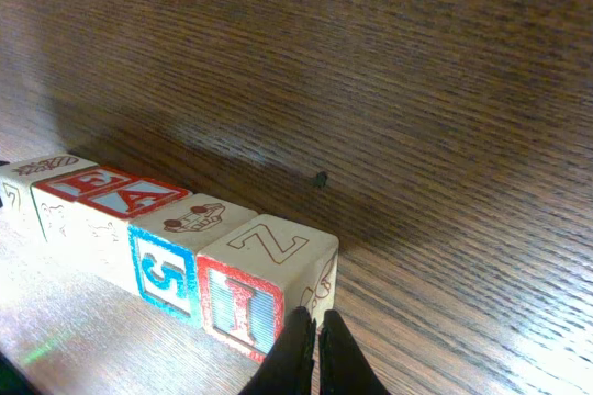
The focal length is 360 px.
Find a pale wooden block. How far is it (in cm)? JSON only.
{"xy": [171, 234], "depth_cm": 10.5}
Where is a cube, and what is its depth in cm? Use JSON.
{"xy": [15, 176], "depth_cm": 14.1}
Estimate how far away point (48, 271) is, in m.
0.240
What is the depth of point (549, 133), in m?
0.074
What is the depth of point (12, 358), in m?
0.372
